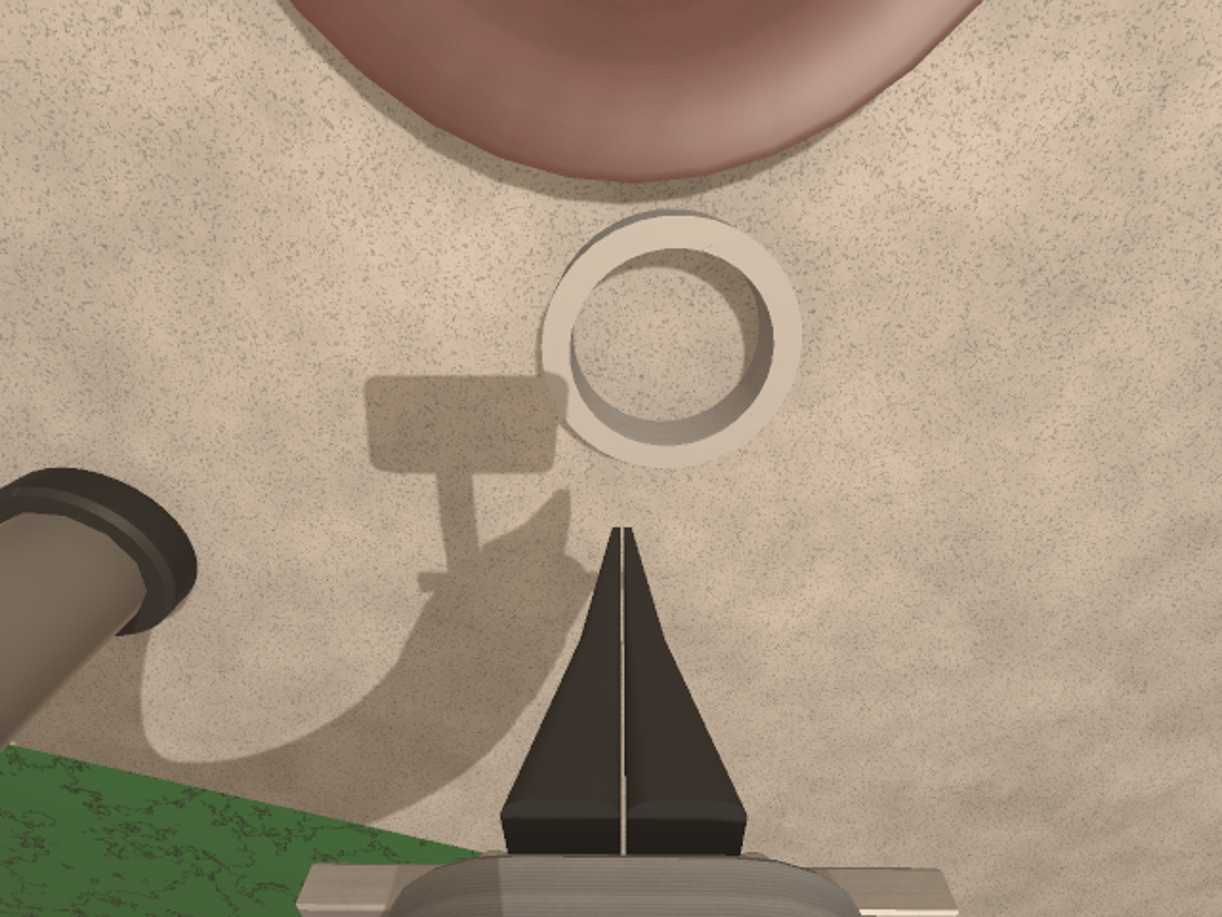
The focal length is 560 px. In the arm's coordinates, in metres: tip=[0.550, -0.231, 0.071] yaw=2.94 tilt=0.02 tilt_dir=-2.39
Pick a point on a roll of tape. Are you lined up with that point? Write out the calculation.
Roll of tape: pixel (715, 421)
Spot straight below the gripper: (618, 403)
Error right in the picture ≈ 0.039 m
Error up in the picture ≈ -0.003 m
Picture right, in the arm's axes = (cos(yaw), sin(yaw)) = (cos(2.94), sin(2.94)) = (-0.980, 0.200)
Picture up, in the arm's axes = (-sin(yaw), cos(yaw)) = (-0.200, -0.980)
Move = error right × picture right + error up × picture up = 0.039 × (-0.980, 0.200) + (-0.003) × (-0.200, -0.980) = (-0.038, 0.011) m
New position = tip + move = (0.550, -0.231) + (-0.038, 0.011) = (0.512, -0.220) m
Length of the move = √((-0.038)² + 0.011²) = 0.040 m
Lined up (within 0.02 m)? 0.040 ≥ 0.02, so no
